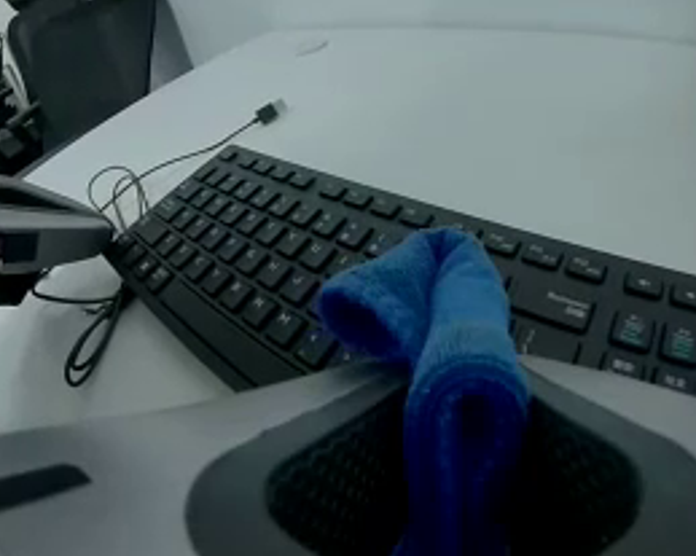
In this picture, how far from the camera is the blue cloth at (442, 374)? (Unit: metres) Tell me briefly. The blue cloth at (442, 374) lies at roughly 0.084 metres from the camera.
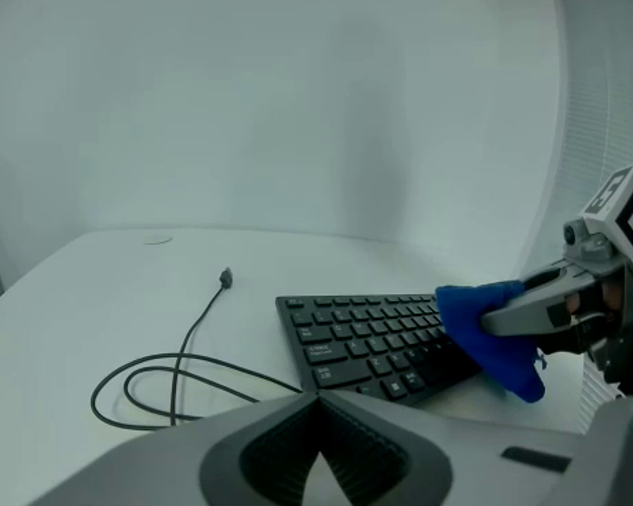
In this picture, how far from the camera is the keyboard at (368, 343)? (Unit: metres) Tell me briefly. The keyboard at (368, 343) lies at roughly 0.146 metres from the camera.
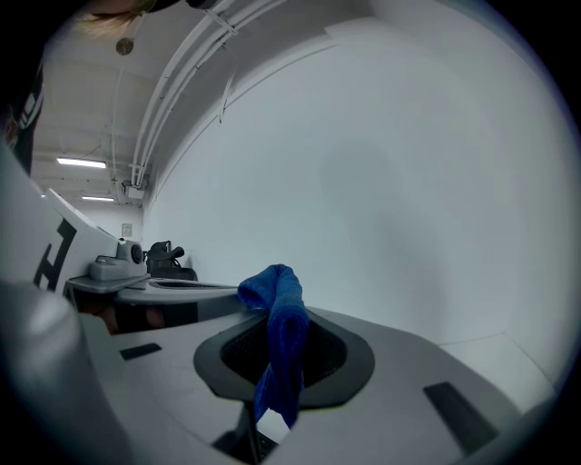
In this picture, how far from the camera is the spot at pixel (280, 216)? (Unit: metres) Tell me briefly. The spot at pixel (280, 216) lies at roughly 0.488 metres from the camera.
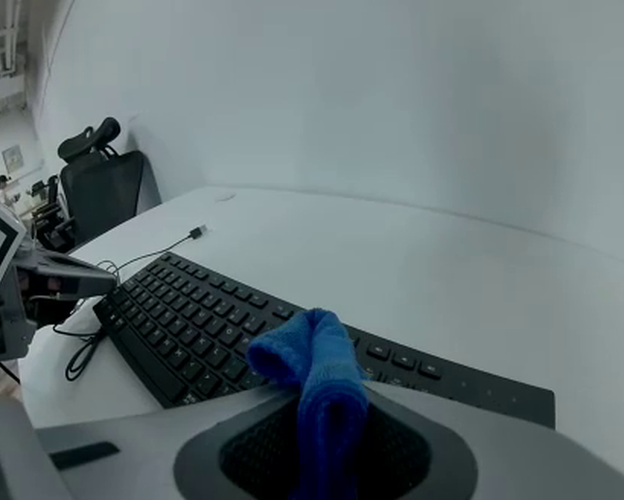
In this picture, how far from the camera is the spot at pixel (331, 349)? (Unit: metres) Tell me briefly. The spot at pixel (331, 349) lies at roughly 0.100 metres from the camera.
